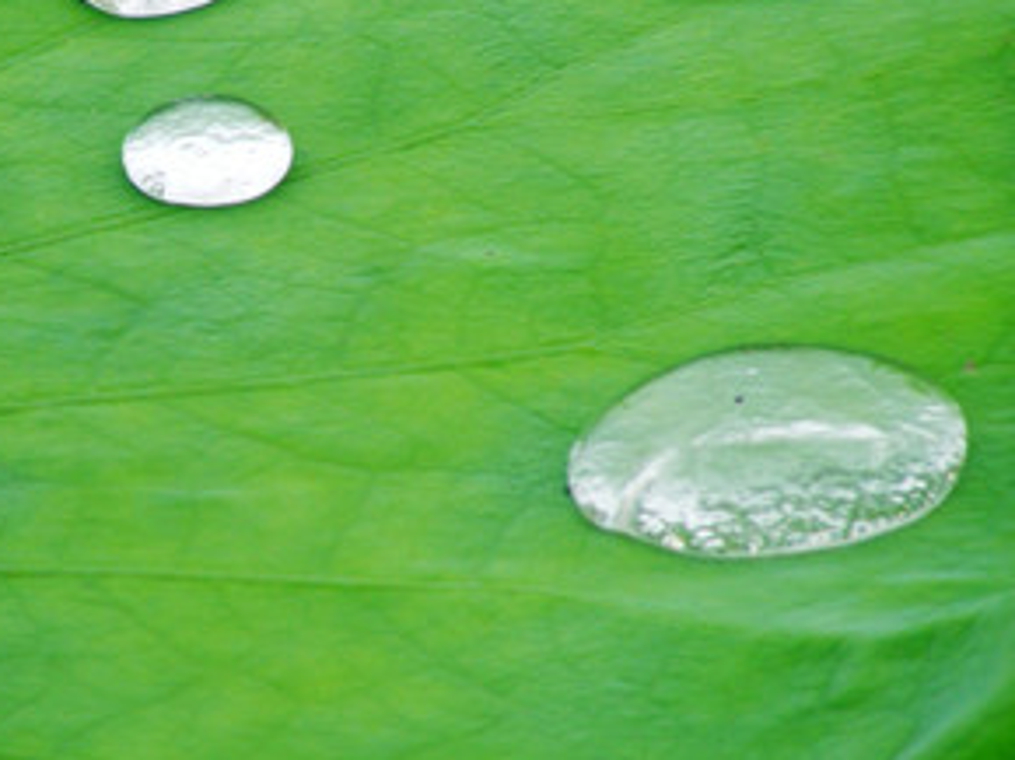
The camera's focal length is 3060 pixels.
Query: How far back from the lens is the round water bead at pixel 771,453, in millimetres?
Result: 160 mm
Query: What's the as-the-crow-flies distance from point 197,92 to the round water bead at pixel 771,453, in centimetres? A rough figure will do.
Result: 4 cm
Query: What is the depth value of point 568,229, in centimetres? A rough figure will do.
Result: 17 cm
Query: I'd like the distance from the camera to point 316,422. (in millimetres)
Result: 166 mm
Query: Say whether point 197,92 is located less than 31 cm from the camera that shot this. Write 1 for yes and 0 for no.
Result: 1
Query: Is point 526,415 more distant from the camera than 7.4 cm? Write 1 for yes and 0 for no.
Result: 1
